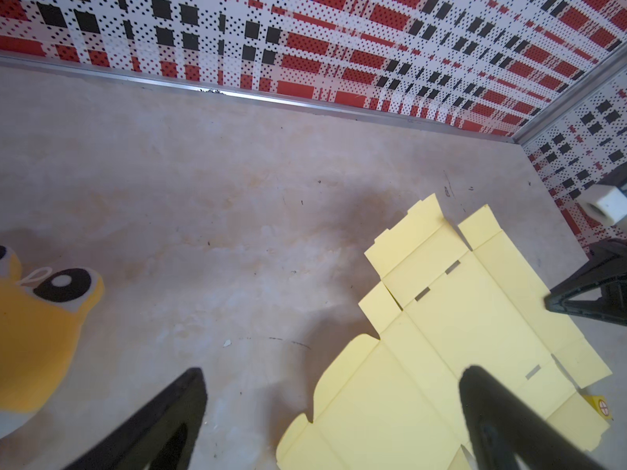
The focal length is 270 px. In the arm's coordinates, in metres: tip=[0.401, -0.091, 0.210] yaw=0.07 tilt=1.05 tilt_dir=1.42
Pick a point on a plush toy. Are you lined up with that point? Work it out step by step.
Plush toy: at (29, 312)
Where the gripper would land if it went straight down: (255, 398)
Gap right in the picture: about -0.155 m
Gap up in the picture: about 0.044 m
Picture right, in the arm's axes = (cos(yaw), sin(yaw)) = (cos(0.07), sin(0.07)) = (0.998, 0.070)
Picture up, in the arm's axes = (-sin(yaw), cos(yaw)) = (-0.070, 0.998)
Move = gap right * picture right + gap up * picture up = -0.155 * (0.998, 0.070) + 0.044 * (-0.070, 0.998) = (-0.158, 0.033) m
New position = tip + move = (0.401, -0.091) + (-0.158, 0.033) = (0.243, -0.058) m
Distance to move = sqrt((-0.158)^2 + 0.033^2) = 0.161 m
Lined up (within 0.02 m)? 0.161 >= 0.02, so no
